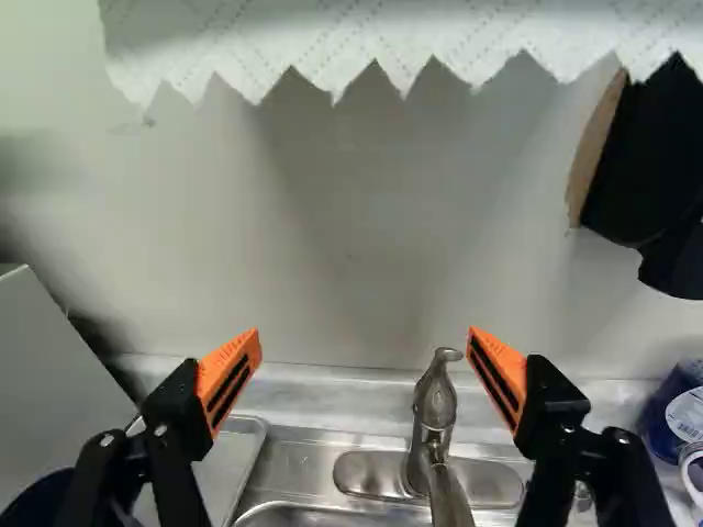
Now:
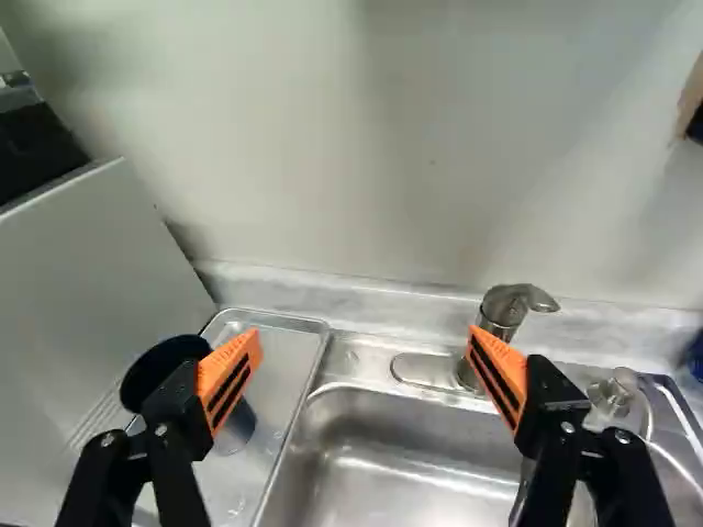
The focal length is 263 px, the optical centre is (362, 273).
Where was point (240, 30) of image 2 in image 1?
[146, 144]
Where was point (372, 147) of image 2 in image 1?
[289, 243]
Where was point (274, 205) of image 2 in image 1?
[197, 298]
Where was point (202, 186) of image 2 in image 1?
[121, 281]
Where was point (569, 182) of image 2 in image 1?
[481, 269]
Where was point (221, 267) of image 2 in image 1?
[146, 361]
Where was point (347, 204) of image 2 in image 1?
[273, 295]
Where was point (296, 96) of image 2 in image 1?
[207, 199]
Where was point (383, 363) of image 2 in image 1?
[326, 467]
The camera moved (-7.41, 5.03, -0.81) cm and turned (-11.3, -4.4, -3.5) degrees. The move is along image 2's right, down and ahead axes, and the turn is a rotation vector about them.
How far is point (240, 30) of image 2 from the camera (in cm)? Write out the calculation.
Match in image 1: (146, 144)
Lens distortion: small
With the camera's turn undone = (146, 144) rotated by (11.3, 4.4, 3.5) degrees = (163, 69)
Parallax in x = 163 - 240 = -77 px
Pixels from centre = 163 - 362 = -199 px
Depth = (focal length · move right - pixels from centre · move ahead) / parallax = (263 · (-7.41) - (-199) · (-0.81)) / (-77) = (-1948.83 - 161.19) / (-77) = -2110.02 / (-77) = 27.4 cm
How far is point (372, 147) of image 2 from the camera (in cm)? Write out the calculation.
Match in image 1: (289, 243)
Lens distortion: small
With the camera's turn undone = (289, 243) rotated by (11.3, 4.4, 3.5) degrees = (311, 186)
Parallax in x = 311 - 372 = -61 px
Pixels from centre = 311 - 362 = -51 px
Depth = (focal length · move right - pixels from centre · move ahead) / parallax = (263 · (-7.41) - (-51) · (-0.81)) / (-61) = (-1948.83 - 41.31) / (-61) = -1990.14 / (-61) = 32.6 cm
